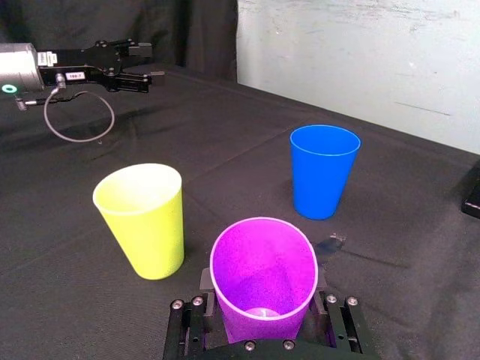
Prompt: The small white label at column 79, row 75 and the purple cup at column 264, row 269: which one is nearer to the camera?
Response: the purple cup

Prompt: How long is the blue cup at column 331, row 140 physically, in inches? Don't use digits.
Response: four inches

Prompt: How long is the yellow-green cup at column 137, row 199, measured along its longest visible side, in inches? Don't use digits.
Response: four inches

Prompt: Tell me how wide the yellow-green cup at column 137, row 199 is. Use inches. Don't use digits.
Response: two inches

